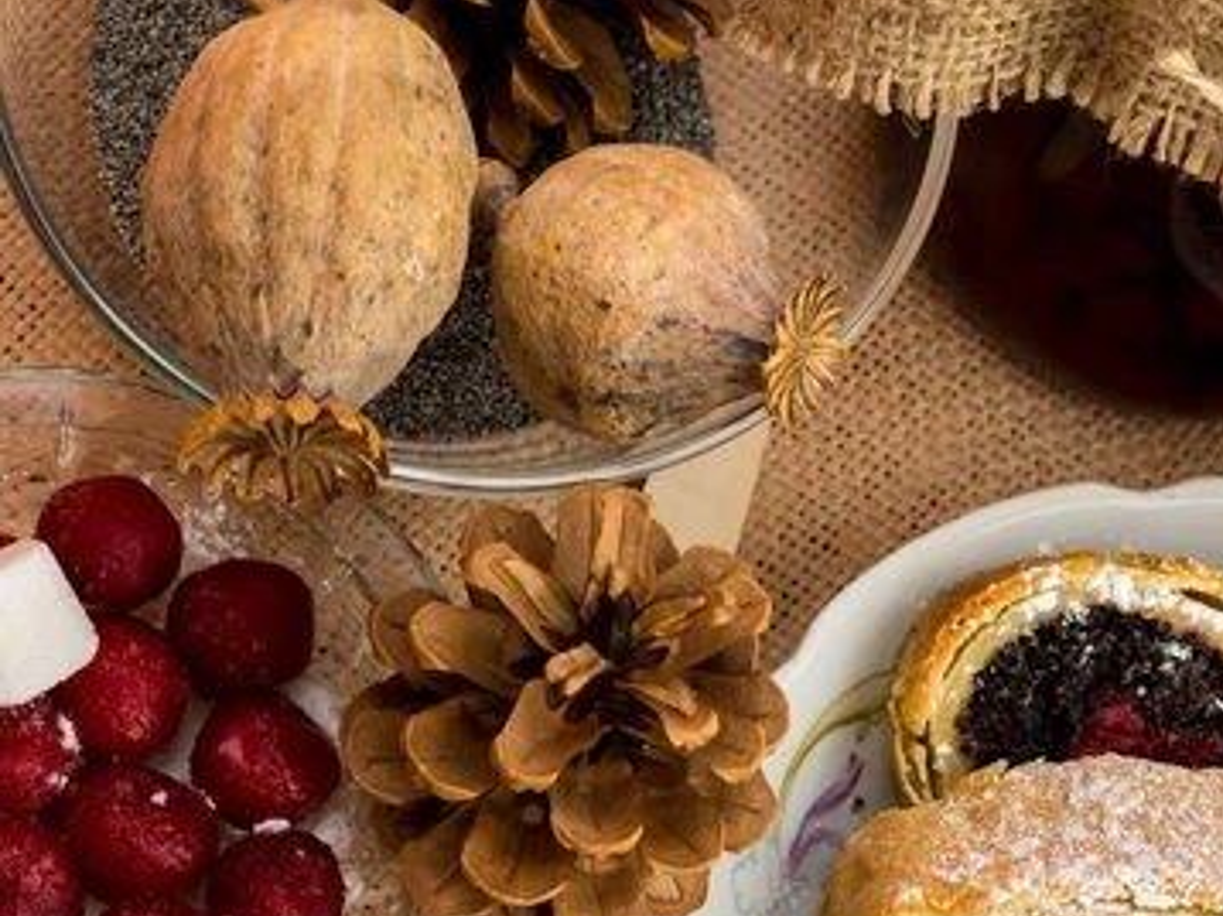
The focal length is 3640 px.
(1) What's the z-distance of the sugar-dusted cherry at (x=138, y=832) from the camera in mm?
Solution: 444 mm
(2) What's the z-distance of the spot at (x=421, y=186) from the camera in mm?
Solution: 416 mm
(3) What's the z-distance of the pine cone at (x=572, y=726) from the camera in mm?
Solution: 431 mm
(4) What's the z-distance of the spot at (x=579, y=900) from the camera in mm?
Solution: 439 mm
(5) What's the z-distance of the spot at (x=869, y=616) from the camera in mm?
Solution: 487 mm
